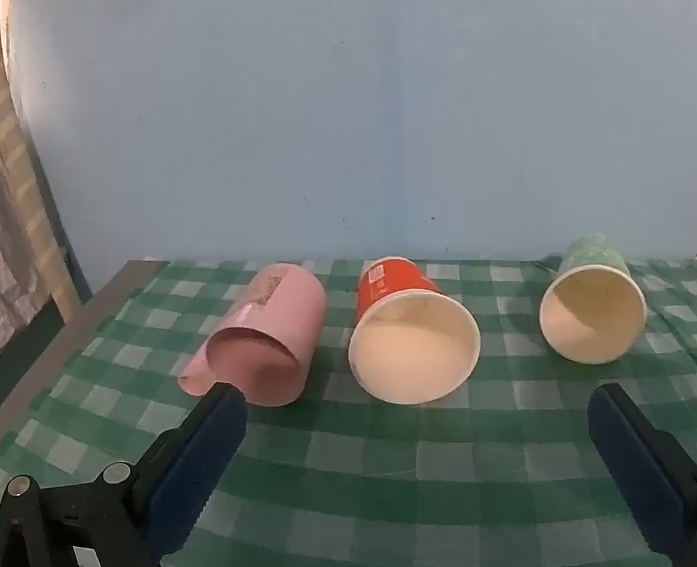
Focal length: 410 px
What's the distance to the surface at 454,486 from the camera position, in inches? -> 8.6in
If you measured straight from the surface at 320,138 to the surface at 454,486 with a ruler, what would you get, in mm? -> 344mm
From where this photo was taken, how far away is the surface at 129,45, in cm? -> 37.5cm
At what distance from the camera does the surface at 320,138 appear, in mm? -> 409mm
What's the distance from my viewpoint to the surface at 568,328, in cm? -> 30.1cm
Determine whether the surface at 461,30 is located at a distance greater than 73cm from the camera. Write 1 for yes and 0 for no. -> 0
